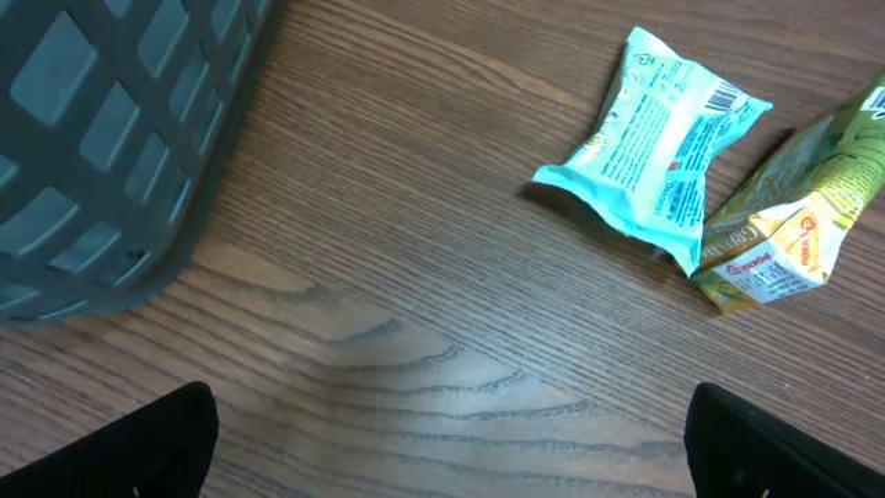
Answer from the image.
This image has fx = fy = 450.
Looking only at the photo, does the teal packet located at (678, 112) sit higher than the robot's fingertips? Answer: yes
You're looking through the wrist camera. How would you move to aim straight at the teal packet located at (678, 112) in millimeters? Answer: 120 millimetres to the right / 35 millimetres up
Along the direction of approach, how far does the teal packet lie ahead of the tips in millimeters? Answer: 167 millimetres
